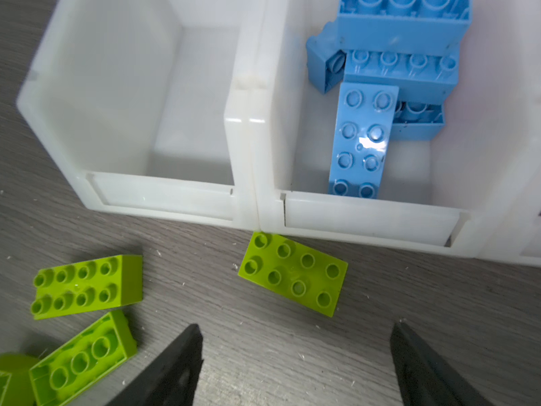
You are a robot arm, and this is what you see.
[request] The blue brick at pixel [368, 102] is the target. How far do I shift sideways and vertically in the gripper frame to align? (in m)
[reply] The sideways and vertical offset from the gripper's axis to the blue brick at pixel [368, 102] is 0.040 m right and 0.078 m up.
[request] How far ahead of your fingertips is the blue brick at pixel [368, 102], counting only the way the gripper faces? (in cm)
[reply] 7.4 cm in the pointing direction.
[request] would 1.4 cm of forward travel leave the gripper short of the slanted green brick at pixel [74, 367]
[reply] Yes
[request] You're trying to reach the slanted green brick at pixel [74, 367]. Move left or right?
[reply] Pretty sure it's left.
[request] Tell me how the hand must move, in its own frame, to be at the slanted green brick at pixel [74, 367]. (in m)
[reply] In the tool frame, the offset from the fingertips to the slanted green brick at pixel [74, 367] is 0.147 m left, 0.070 m down and 0.028 m forward.
